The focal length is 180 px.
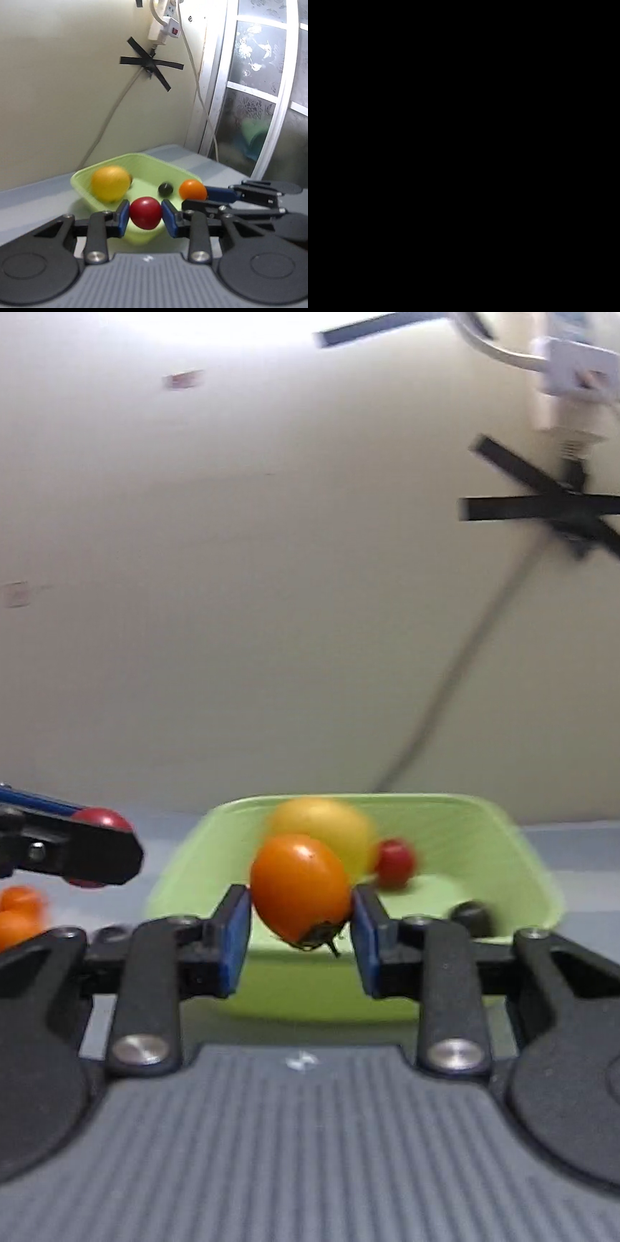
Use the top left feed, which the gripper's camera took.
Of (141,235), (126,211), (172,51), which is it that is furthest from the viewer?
(172,51)

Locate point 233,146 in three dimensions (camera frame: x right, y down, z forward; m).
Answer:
(0.302, -0.030, 0.619)

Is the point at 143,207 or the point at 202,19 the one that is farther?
the point at 202,19

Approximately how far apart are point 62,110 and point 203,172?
0.369 meters

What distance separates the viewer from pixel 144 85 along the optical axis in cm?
44.1

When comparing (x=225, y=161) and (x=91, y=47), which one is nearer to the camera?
(x=91, y=47)

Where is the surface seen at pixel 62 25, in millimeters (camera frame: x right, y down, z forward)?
(-170, -248, 235)

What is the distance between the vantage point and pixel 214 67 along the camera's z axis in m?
0.560

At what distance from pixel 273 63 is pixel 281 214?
543mm

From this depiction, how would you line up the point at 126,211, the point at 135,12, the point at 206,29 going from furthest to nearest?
the point at 206,29 → the point at 135,12 → the point at 126,211

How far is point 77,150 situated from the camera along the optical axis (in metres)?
0.379

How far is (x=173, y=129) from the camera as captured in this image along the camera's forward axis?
1.996 ft

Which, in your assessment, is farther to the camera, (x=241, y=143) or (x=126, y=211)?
(x=241, y=143)

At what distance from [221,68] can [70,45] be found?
0.511 meters

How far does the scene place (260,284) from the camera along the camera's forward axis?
0.119ft

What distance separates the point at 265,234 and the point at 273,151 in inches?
20.18

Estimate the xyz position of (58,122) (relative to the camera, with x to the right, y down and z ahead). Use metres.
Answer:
(-0.196, -0.067, 0.322)

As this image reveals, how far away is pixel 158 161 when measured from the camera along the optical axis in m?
0.356

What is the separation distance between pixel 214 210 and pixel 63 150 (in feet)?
1.076

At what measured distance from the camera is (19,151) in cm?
27.8

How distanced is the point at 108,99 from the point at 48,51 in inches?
7.16

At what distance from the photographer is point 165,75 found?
1.568 ft

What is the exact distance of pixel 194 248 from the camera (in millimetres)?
65
